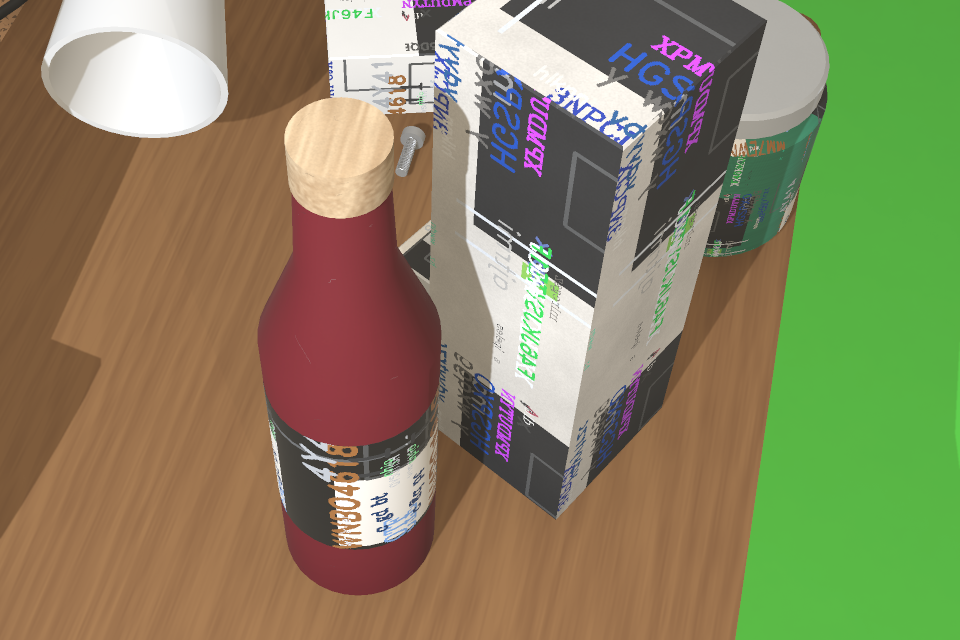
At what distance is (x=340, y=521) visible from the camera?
20.30 inches

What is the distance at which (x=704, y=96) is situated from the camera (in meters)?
0.43

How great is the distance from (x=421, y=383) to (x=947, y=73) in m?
1.48

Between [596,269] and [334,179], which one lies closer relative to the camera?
[334,179]

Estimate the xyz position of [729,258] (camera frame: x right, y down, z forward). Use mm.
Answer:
(116, -29, 672)

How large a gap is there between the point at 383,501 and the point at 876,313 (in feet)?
3.77

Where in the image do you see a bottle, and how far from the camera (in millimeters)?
(350, 361), 443 millimeters

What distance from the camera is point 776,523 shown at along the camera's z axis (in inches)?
55.27

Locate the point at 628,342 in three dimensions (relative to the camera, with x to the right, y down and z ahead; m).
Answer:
(0.054, 0.008, 0.523)

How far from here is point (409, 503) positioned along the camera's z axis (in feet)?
1.71

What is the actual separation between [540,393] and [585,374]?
3.1cm

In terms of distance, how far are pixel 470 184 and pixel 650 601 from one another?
0.646 feet

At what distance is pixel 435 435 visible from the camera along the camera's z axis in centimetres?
51.0

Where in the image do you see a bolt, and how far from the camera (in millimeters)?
(410, 144), 694 millimeters

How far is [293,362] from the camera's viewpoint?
44.9cm

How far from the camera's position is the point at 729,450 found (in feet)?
2.01

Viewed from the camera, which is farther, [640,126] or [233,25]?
[233,25]

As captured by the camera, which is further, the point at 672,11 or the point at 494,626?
the point at 494,626

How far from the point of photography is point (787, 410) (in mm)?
1480
